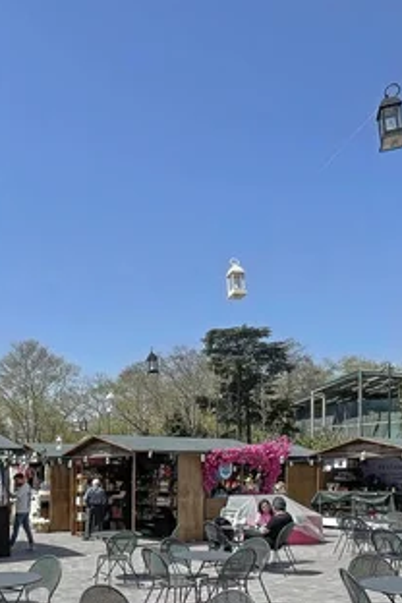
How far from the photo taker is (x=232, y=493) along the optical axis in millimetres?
17388

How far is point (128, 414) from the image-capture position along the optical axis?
4036 cm

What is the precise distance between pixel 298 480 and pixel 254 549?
473 inches

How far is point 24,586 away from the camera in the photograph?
658cm

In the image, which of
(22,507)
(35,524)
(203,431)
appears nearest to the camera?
(22,507)

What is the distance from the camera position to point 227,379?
4092 cm

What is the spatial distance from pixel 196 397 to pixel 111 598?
117ft

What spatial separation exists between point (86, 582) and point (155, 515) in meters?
5.66

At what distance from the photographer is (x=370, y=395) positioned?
4044 centimetres

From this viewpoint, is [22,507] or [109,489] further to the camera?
[109,489]

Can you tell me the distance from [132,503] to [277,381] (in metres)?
29.4

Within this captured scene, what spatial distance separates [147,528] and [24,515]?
12.5ft

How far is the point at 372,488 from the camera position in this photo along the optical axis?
2080 centimetres

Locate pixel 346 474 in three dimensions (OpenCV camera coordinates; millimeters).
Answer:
(4573, 5490, 20637)

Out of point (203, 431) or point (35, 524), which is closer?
point (35, 524)

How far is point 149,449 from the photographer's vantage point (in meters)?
15.4

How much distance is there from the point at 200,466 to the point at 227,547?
4115mm

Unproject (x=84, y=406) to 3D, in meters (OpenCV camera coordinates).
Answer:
(-7.96, 7.26, 44.22)

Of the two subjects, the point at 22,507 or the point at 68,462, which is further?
the point at 68,462

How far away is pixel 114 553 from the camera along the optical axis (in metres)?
10.2

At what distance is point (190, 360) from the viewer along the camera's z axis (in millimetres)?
42119

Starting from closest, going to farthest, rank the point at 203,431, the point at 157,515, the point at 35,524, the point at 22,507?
the point at 22,507 → the point at 157,515 → the point at 35,524 → the point at 203,431

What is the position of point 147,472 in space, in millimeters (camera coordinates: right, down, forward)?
(-1376, 4442, 16740)
